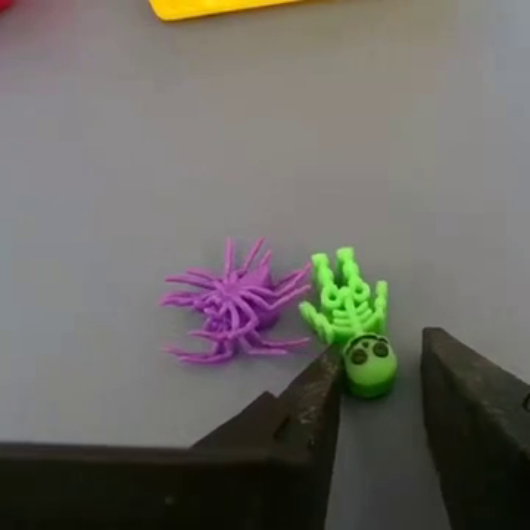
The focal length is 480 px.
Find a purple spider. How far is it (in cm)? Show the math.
Pixel: (240, 301)
Endpoints: (161, 301), (292, 301)
Apparent size = 292 - 161 = 131 px
Real size ~ 3.3 cm
Distance = focal length * real size / apparent size = 480 * 3.3 / 131 = 12.1 cm
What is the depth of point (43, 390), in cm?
10.6
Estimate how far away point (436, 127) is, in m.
0.15
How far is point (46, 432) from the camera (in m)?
0.10
